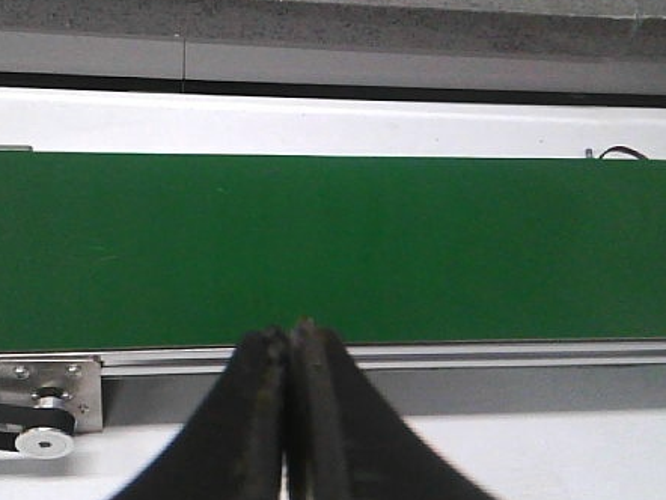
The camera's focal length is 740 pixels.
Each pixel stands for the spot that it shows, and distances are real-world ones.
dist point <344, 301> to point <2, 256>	0.185m
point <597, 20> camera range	0.613m
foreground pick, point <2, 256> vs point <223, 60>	point <2, 256>
